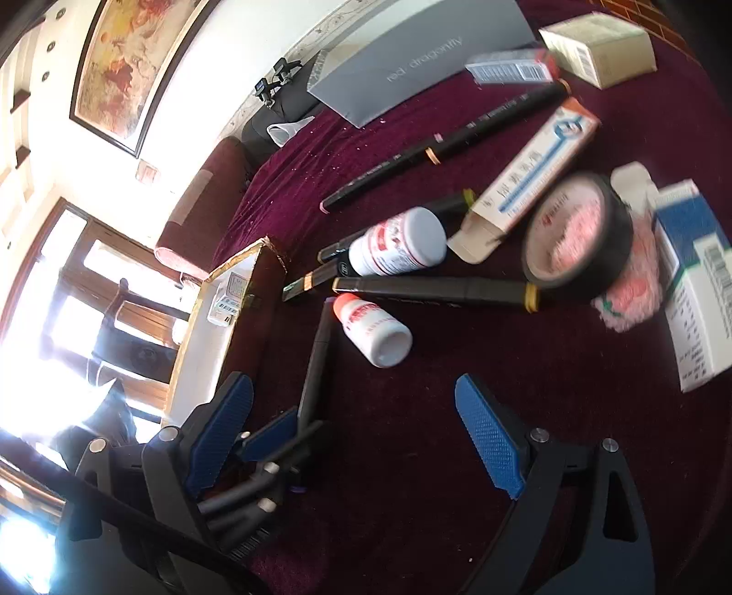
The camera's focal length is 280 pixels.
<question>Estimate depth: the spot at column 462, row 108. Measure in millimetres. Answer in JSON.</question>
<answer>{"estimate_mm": 216}</answer>
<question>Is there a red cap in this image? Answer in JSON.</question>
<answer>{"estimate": true}</answer>
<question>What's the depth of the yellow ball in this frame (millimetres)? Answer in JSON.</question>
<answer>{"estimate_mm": null}</answer>
